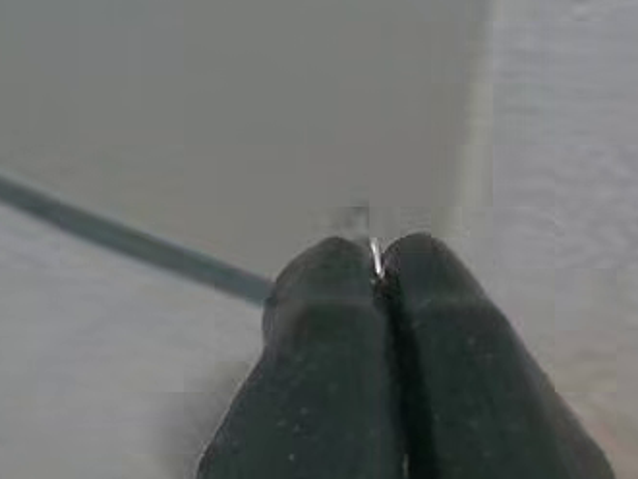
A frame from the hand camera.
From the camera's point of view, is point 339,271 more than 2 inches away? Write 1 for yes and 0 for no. 1
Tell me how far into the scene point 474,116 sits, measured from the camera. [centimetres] About 17.8 centimetres.
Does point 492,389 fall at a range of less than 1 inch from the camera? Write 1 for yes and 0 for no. 0
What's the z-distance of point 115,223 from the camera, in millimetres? About 242 millimetres.
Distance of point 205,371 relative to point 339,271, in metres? Close to 0.167 metres.
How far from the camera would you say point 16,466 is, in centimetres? That's 31.3 centimetres.
